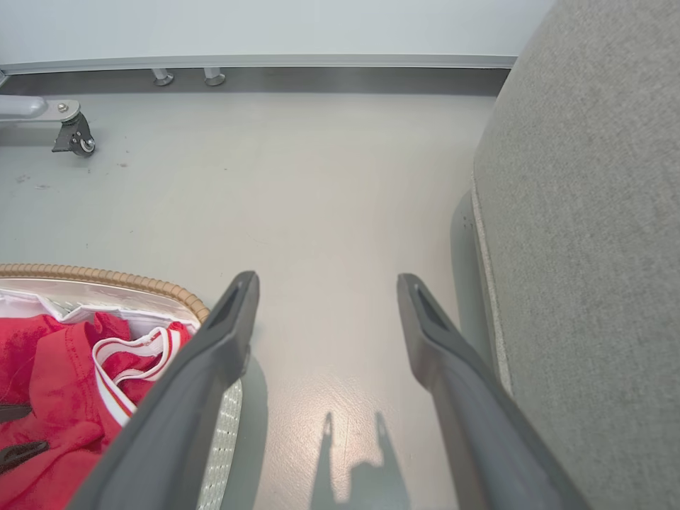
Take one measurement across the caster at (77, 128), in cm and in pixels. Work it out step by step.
True size ~ 6.1 cm
Edges: (73, 151), (80, 113)
Size in the image = sqrt((80 - 73)**2 + (151 - 113)**2) = 39 px
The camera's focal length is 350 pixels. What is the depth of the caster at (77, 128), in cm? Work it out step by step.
Depth = focal length * true size / size in the image = 350 * 6.1 / 39 = 54.7 cm
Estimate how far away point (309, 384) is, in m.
0.37
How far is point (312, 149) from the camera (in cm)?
54.3
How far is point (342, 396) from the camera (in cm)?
36.0
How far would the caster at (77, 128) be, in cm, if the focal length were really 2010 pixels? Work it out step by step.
Depth = focal length * true size / size in the image = 2010 * 6.1 / 39 = 314.4 cm
